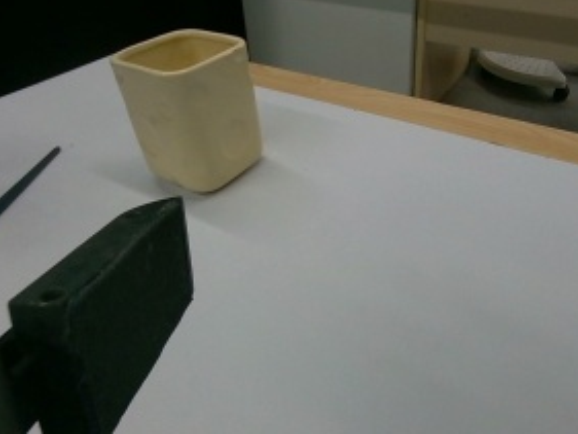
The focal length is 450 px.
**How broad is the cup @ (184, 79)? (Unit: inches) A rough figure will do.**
Approximately 4 inches

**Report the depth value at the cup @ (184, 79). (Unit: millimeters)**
Approximately 303 millimeters

